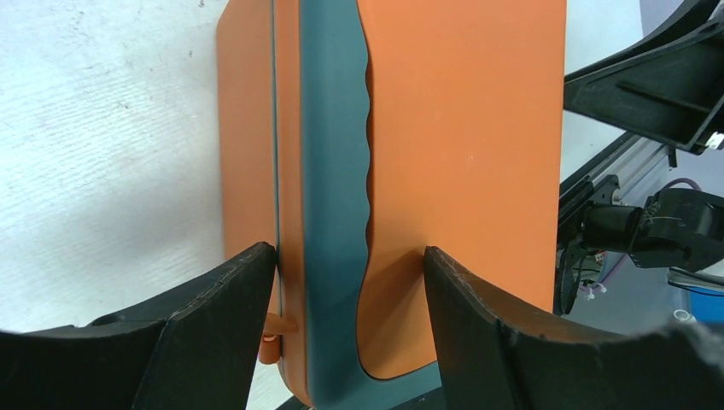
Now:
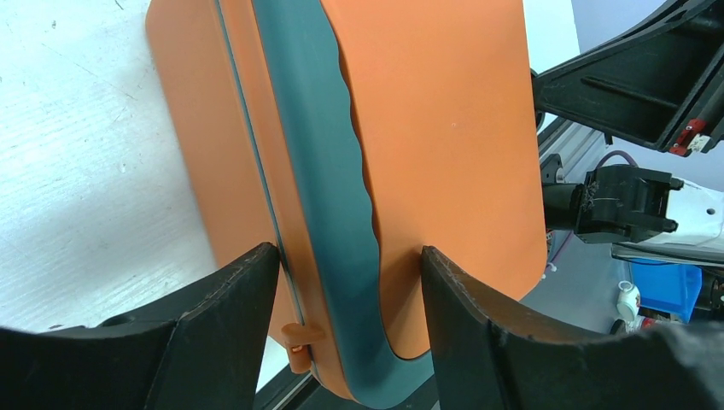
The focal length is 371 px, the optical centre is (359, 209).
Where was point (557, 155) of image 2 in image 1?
[614, 176]
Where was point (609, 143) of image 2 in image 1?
[673, 165]
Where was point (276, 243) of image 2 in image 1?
moved
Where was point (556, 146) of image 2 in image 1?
[614, 167]
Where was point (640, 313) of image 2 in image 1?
hidden
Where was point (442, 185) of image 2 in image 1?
[515, 212]
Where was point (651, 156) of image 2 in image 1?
[719, 182]
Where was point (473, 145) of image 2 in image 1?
[543, 178]
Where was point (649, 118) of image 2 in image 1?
moved
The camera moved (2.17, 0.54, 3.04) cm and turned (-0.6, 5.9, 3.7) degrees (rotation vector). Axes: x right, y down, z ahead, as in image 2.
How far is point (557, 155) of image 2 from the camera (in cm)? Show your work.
In image 1: (614, 176)
Lens distortion: small
With the camera's turn undone = (614, 176) rotated by (0.6, -5.9, -3.7) degrees = (559, 160)
Parallax in y = 160 - 155 = 5 px, too small to triangulate
Estimated depth ~ 54.8 cm
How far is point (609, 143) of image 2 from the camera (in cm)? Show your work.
In image 1: (673, 165)
Lens distortion: small
With the camera's turn undone = (673, 165) rotated by (0.6, -5.9, -3.7) degrees = (610, 147)
Parallax in y = 147 - 143 = 4 px, too small to triangulate
Estimated depth ~ 68.0 cm
